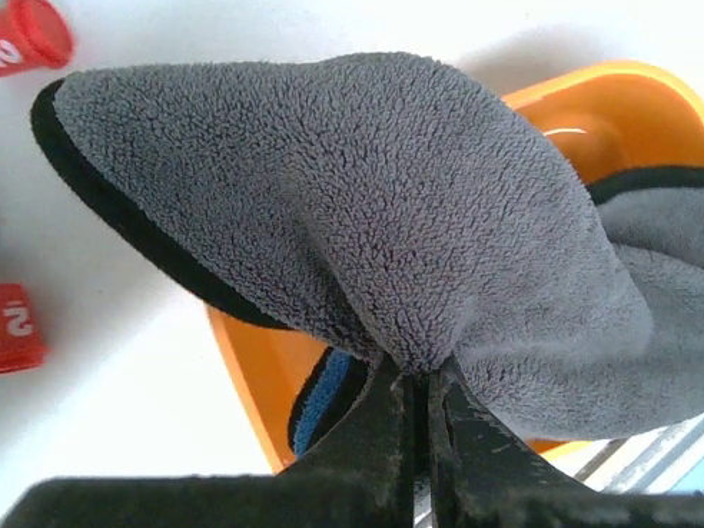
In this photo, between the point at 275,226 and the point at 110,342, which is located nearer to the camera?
the point at 275,226

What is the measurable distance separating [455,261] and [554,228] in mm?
31

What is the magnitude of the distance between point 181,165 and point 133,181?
0.01 m

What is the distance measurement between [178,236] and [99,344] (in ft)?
0.72

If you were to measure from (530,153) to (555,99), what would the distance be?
14.5cm

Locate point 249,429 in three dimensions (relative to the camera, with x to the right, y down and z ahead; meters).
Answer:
(-0.057, 0.093, 0.318)

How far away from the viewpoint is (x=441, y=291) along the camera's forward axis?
0.12 meters

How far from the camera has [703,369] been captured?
0.23m

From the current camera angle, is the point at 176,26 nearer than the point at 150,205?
No

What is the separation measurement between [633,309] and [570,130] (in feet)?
0.50

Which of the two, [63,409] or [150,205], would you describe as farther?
[63,409]

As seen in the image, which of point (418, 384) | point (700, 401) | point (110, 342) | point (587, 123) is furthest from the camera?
point (110, 342)

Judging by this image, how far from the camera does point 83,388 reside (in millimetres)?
315

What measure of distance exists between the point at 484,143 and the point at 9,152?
27.9cm

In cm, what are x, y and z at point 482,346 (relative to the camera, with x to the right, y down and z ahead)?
(3.3, 2.1, 14.0)

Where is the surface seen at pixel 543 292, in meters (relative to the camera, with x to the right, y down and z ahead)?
(0.049, 0.007, 0.142)

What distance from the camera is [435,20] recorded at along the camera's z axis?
0.985ft

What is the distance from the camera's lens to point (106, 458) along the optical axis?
31.9 cm

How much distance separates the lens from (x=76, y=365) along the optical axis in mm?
314

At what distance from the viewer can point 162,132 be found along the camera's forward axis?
121mm

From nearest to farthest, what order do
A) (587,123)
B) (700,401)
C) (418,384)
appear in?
(418,384) → (700,401) → (587,123)

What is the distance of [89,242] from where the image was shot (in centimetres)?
30.9

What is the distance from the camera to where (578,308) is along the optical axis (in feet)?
0.50
